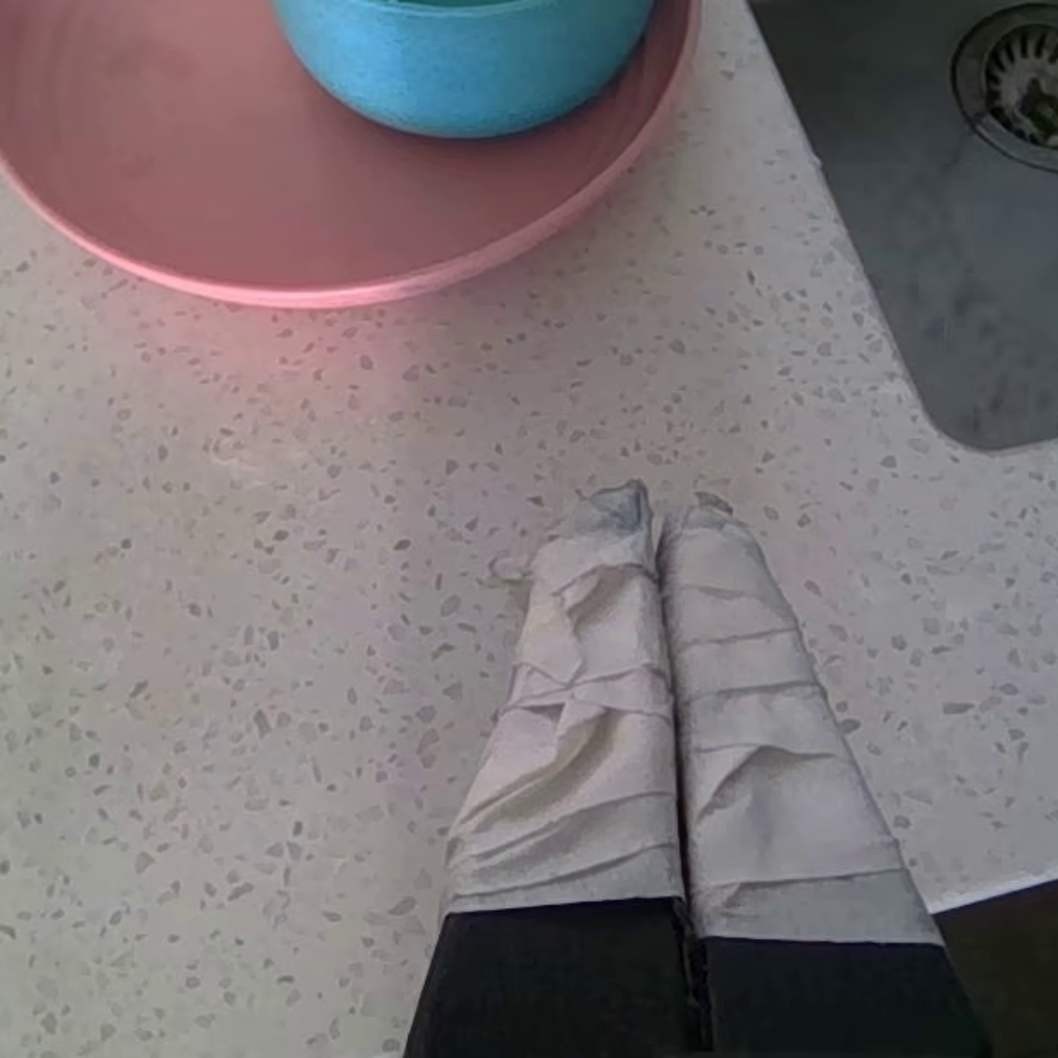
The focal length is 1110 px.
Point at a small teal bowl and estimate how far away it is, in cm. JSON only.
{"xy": [460, 40], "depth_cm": 26.6}
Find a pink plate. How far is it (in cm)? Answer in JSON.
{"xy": [178, 147], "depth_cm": 31.3}
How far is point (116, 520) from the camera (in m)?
0.285
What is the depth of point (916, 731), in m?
0.258
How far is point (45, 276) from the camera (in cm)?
31.0
